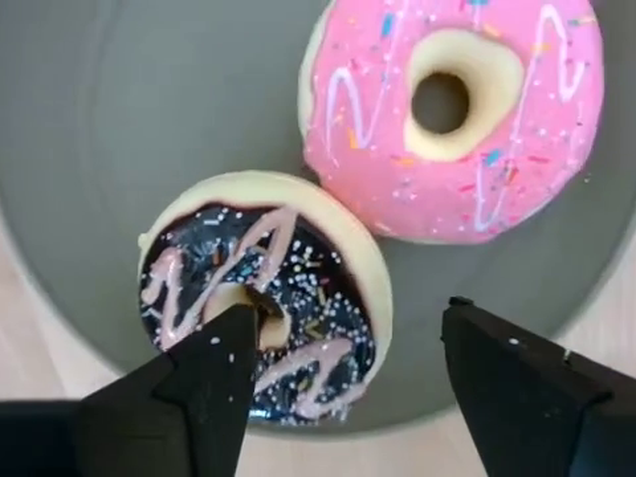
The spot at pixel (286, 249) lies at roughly 4.4 in from the camera.
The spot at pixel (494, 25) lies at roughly 4.2 in from the camera.
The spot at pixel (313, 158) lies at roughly 4.7 in from the camera.
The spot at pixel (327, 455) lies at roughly 7.3 in from the camera.
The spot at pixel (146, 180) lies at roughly 5.9 in from the camera.
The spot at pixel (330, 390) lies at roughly 4.9 in from the camera.
